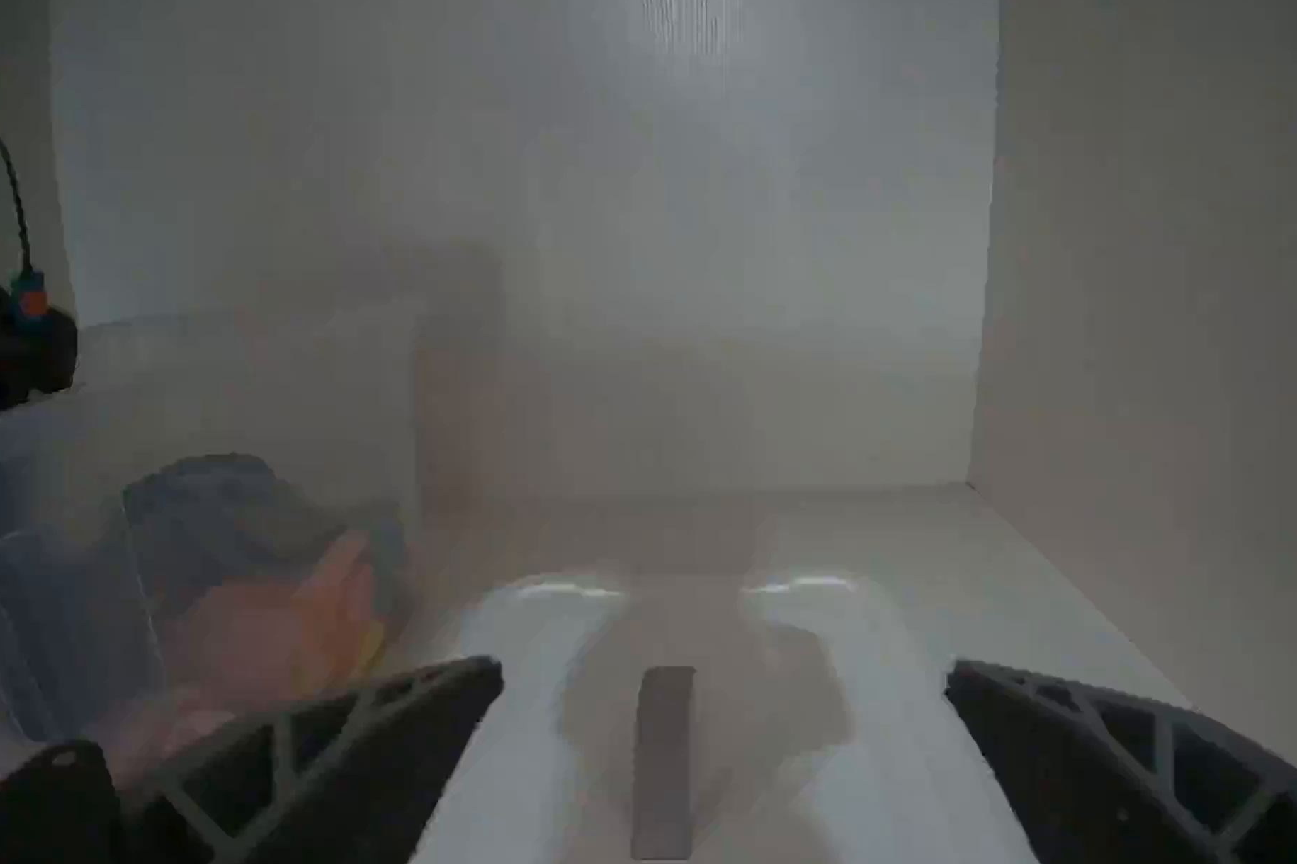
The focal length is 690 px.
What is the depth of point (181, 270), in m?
0.629
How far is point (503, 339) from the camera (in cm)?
67.4
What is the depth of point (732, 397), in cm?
70.7
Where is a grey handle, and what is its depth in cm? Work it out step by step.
Location: (666, 765)
Edges: (661, 861), (663, 665)
Span in pixels = √((663 - 661)² + (861 - 665)²) = 196 px
True span ≈ 9.3 cm
Depth = focal length × true span / span in pixels = 690 × 9.3 / 196 = 32.7 cm
